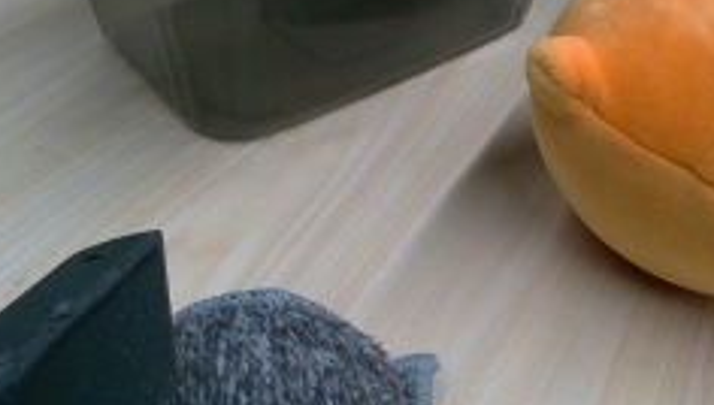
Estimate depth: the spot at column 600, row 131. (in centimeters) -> About 17.7cm.
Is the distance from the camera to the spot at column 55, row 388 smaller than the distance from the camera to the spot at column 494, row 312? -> yes
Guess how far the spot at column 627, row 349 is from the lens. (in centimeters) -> 20.4cm from the camera.
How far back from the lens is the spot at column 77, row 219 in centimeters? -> I'd estimate 24.3cm.
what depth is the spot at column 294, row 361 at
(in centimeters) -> Depth: 14.9cm.
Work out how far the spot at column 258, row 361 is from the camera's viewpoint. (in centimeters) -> Somewhere near 14.7cm.
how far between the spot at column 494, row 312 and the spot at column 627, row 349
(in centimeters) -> Approximately 4.4cm.
